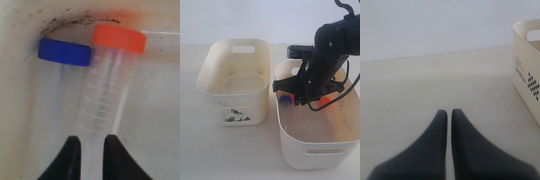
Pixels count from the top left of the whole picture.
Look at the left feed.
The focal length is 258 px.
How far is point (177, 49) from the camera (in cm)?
17.7
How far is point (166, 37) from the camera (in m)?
0.177
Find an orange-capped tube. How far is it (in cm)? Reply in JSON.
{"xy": [107, 85], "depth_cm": 17.9}
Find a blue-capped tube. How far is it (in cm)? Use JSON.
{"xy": [63, 51], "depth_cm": 16.5}
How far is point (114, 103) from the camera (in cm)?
18.0
